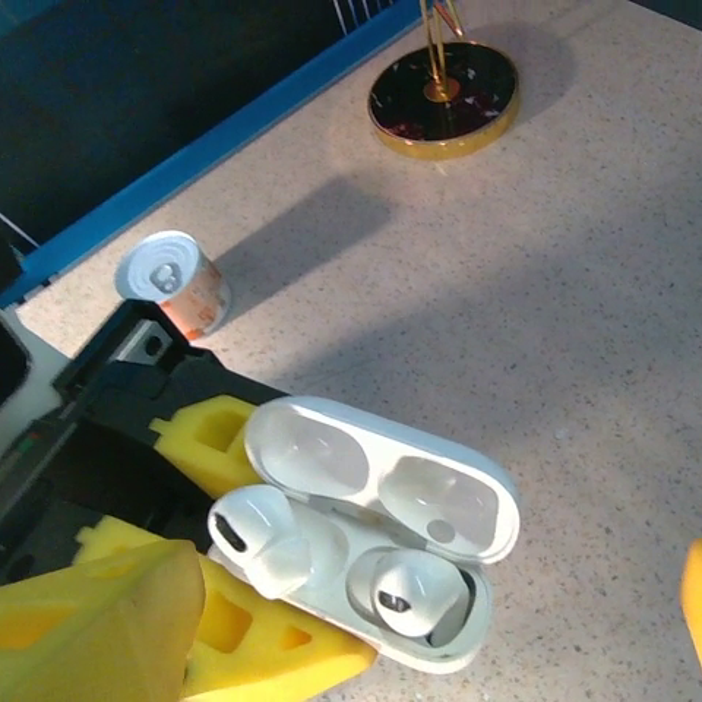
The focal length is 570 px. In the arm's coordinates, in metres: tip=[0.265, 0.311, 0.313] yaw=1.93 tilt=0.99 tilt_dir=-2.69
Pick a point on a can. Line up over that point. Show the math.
Can: at (168, 271)
Spot straight below the gripper: (451, 581)
Error right in the picture ≈ -0.255 m
Error up in the picture ≈ 0.279 m
Picture right, in the arm's axes = (cos(yaw), sin(yaw)) = (cos(1.93), sin(1.93)) = (-0.352, 0.936)
Picture up, in the arm's axes = (-sin(yaw), cos(yaw)) = (-0.936, -0.352)
Move = error right * picture right + error up * picture up = -0.255 * (-0.352, 0.936) + 0.279 * (-0.936, -0.352) = (-0.171, -0.337) m
Goal = tip + move = (0.265, 0.311) + (-0.171, -0.337) = (0.094, -0.026) m
Distance to move = sqrt((-0.171)^2 + (-0.337)^2) = 0.378 m
Lined up before the move (within 0.02 m)? 0.378 >= 0.02, so no
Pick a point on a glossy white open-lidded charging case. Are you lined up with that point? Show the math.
Glossy white open-lidded charging case: at (373, 483)
Spot straight below the gripper: (451, 581)
Error right in the picture ≈ -0.015 m
Error up in the picture ≈ 0.018 m
Picture right, in the arm's axes = (cos(yaw), sin(yaw)) = (cos(1.93), sin(1.93)) = (-0.352, 0.936)
Picture up, in the arm's axes = (-sin(yaw), cos(yaw)) = (-0.936, -0.352)
Move = error right * picture right + error up * picture up = -0.015 * (-0.352, 0.936) + 0.018 * (-0.936, -0.352) = (-0.012, -0.020) m
Goal = tip + move = (0.265, 0.311) + (-0.012, -0.020) = (0.253, 0.291) m
Distance to move = sqrt((-0.012)^2 + (-0.020)^2) = 0.023 m
Lined up (within 0.02 m)? 0.023 >= 0.02, so no
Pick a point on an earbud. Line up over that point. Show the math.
Earbud: at (259, 541)
Spot straight below the gripper: (451, 581)
Error right in the picture ≈ -0.036 m
Error up in the picture ≈ 0.007 m
Picture right, in the arm's axes = (cos(yaw), sin(yaw)) = (cos(1.93), sin(1.93)) = (-0.352, 0.936)
Picture up, in the arm's axes = (-sin(yaw), cos(yaw)) = (-0.936, -0.352)
Move = error right * picture right + error up * picture up = -0.036 * (-0.352, 0.936) + 0.007 * (-0.936, -0.352) = (0.006, -0.036) m
Goal = tip + move = (0.265, 0.311) + (0.006, -0.036) = (0.271, 0.275) m
Distance to move = sqrt(0.006^2 + (-0.036)^2) = 0.036 m
Lined up before the move (within 0.02 m)? 0.036 >= 0.02, so no
